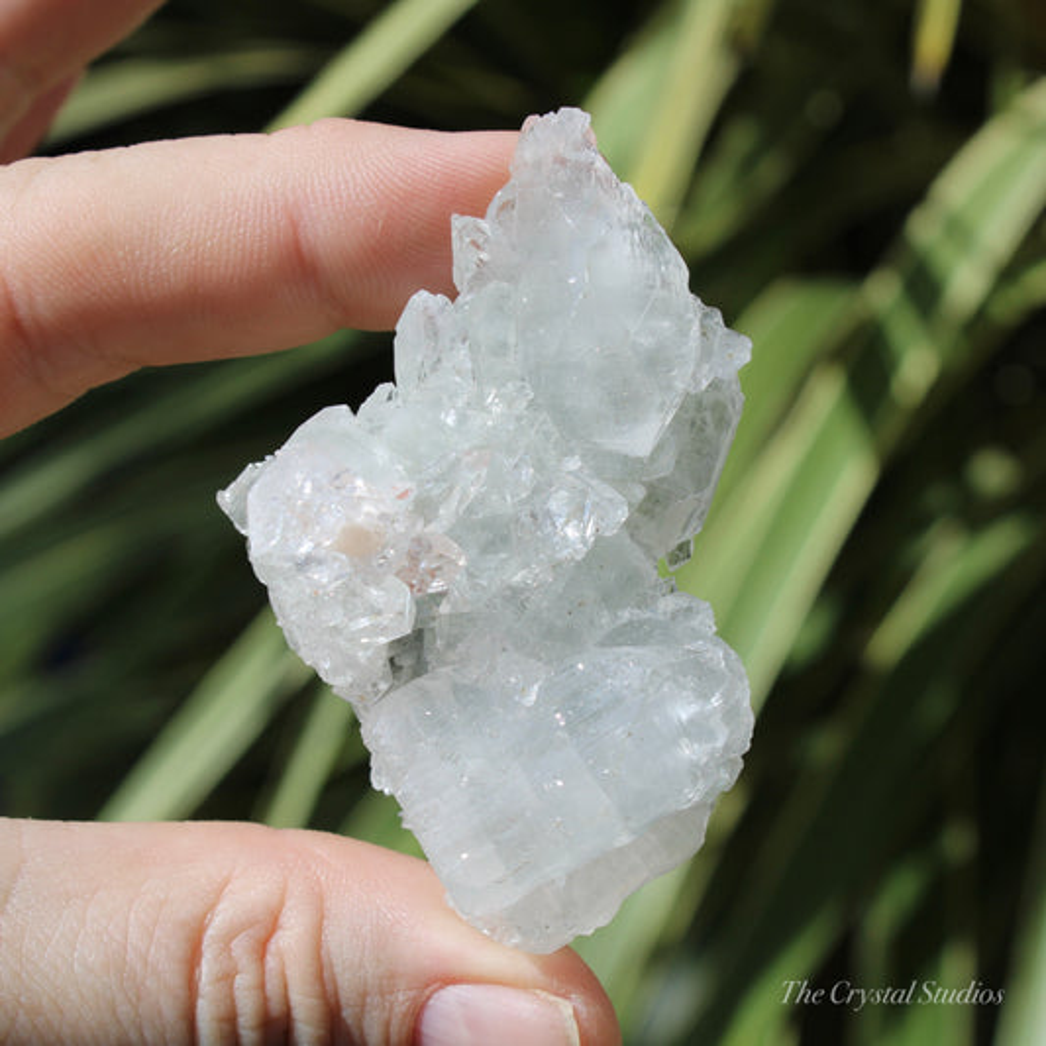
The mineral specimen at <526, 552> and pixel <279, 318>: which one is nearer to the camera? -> The mineral specimen at <526, 552> is nearer the lens.
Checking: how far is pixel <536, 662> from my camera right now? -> It's about 14.0 cm away.
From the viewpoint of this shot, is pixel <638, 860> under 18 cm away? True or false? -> true
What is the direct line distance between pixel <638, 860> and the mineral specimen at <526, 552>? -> It comes to 2.6 cm.
